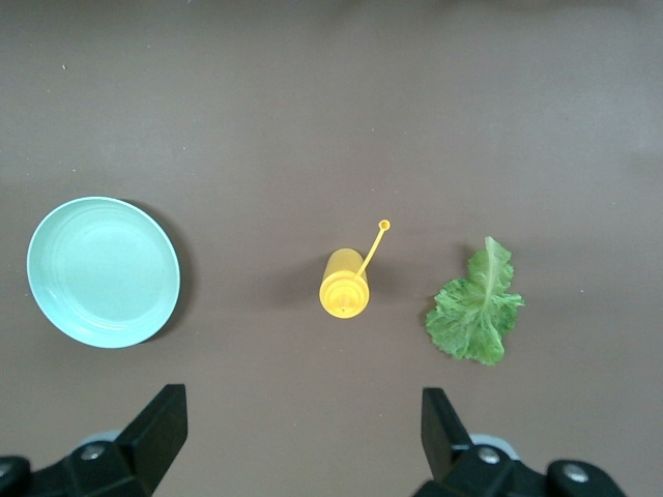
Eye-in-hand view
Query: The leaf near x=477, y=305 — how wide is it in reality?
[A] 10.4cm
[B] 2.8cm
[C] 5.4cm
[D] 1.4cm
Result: [A] 10.4cm
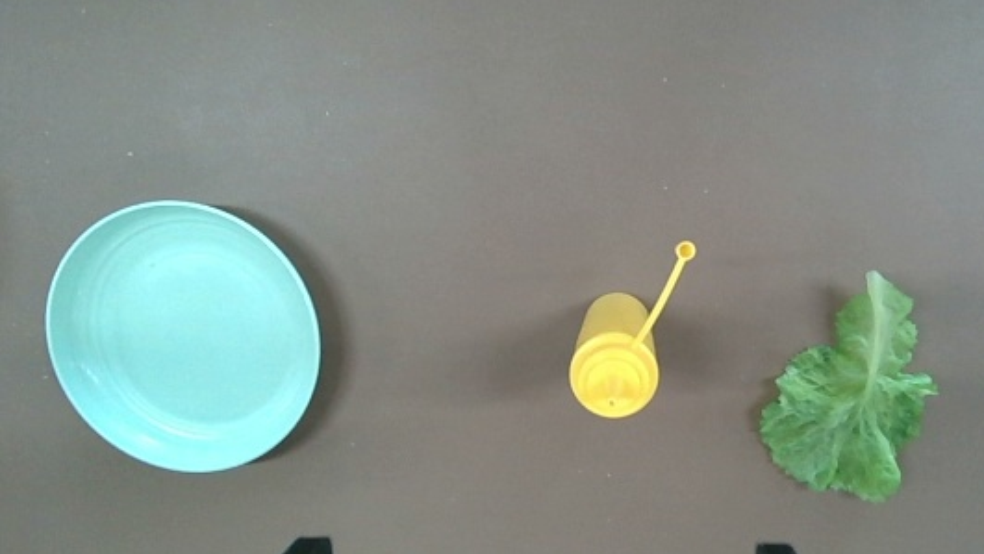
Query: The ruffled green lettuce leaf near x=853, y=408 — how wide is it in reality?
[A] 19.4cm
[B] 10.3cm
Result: [B] 10.3cm
